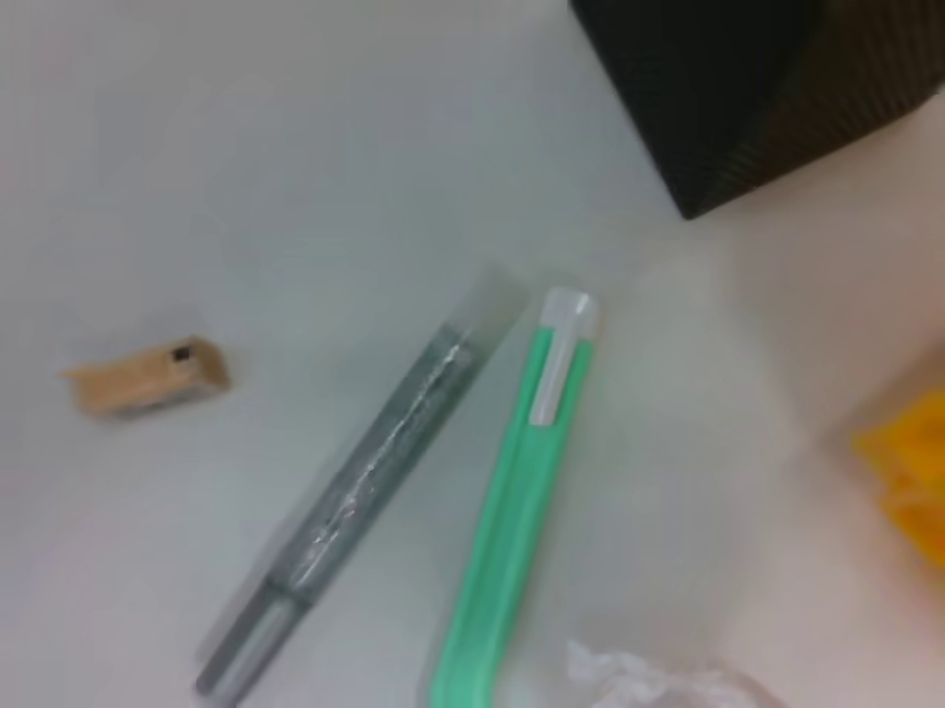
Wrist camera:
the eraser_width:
14 millimeters.
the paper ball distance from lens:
222 millimeters.
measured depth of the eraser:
220 millimeters.
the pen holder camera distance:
175 millimeters.
